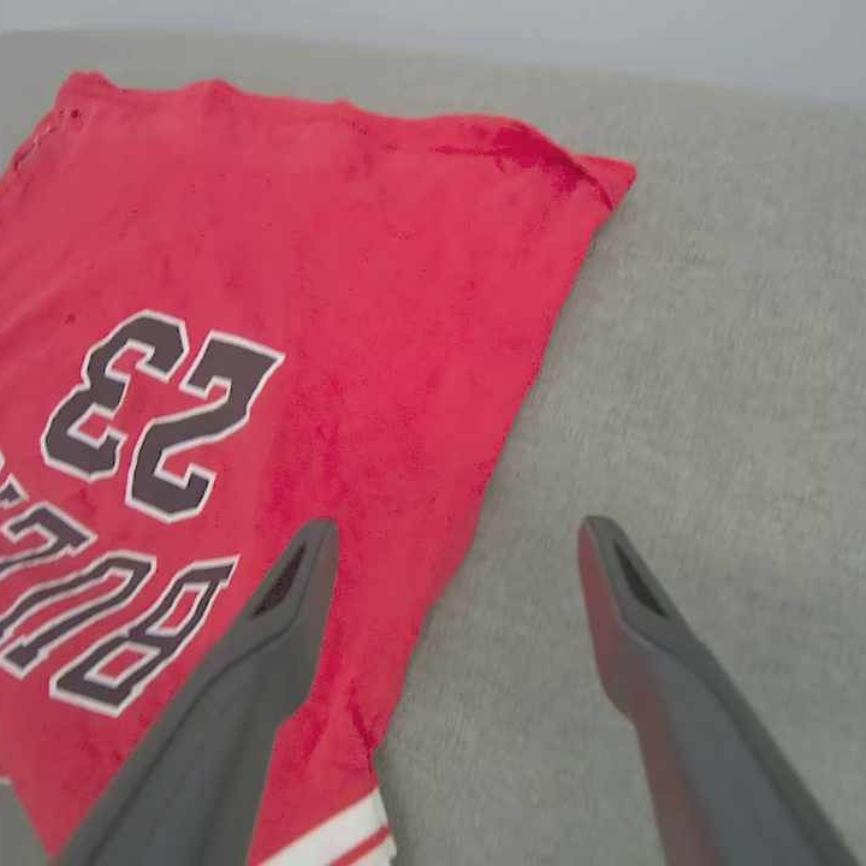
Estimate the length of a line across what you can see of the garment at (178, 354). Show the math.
Physical span ≈ 34.1 cm
Endpoints: (19, 796), (271, 98)
Apparent span = sqrt((271 - 19)^2 + (796 - 98)^2) = 742 px
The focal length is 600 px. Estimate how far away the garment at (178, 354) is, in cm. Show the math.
Depth = focal length * physical span / apparent span = 600 * 34.1 / 742 = 27.6 cm
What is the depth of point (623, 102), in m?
0.299
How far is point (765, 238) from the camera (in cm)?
25.0
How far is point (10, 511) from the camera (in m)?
0.252
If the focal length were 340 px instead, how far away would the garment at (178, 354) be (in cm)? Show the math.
Depth = focal length * physical span / apparent span = 340 * 34.1 / 742 = 15.6 cm
